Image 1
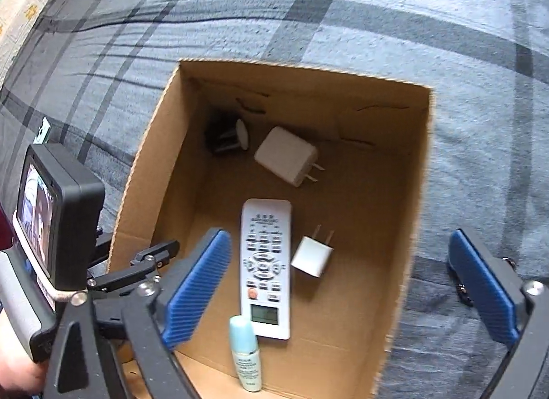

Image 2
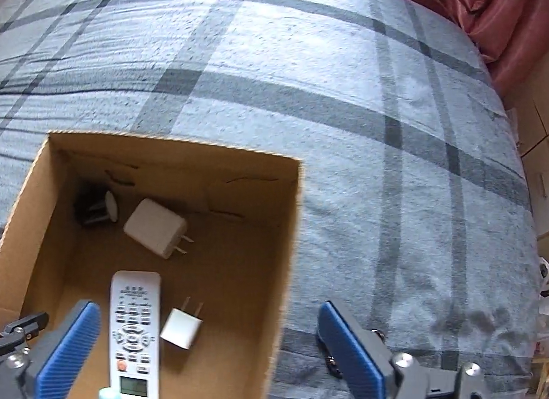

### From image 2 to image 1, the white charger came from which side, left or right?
left

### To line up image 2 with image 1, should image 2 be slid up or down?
up

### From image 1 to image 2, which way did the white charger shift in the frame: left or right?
left

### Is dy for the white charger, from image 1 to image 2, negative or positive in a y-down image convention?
positive

